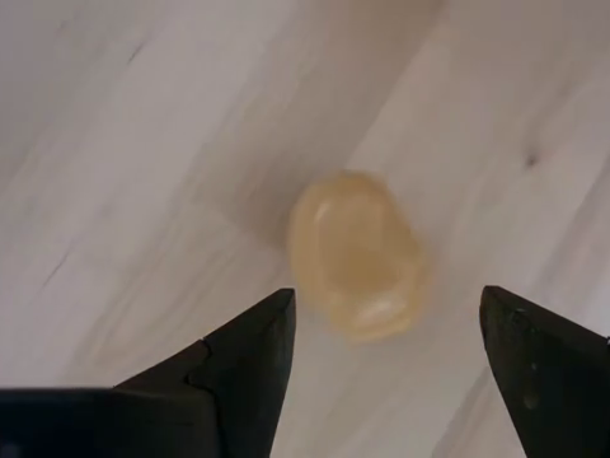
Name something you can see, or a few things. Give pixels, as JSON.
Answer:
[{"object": "potato", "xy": [357, 256]}]

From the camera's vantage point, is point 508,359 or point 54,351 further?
point 54,351

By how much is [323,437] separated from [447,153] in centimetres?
12.5

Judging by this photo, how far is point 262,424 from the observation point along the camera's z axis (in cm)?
8.5

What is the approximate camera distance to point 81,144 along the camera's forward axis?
0.149 meters

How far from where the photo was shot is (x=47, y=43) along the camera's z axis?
0.146 m

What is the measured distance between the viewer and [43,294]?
0.152 m

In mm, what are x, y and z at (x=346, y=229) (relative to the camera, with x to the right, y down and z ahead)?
(16, 0, 155)

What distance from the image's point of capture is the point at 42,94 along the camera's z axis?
0.483 feet

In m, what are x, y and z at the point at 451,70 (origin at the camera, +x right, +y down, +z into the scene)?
(0.058, -0.063, 0.158)

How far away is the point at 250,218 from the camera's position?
156mm

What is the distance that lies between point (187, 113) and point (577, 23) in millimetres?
162

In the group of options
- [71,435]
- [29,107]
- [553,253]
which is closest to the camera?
[71,435]

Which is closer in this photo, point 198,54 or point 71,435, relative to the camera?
point 71,435

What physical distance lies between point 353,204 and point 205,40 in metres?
0.079

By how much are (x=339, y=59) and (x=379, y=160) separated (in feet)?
0.134

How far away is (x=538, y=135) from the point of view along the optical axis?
0.535 ft

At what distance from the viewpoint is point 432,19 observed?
15.6 cm
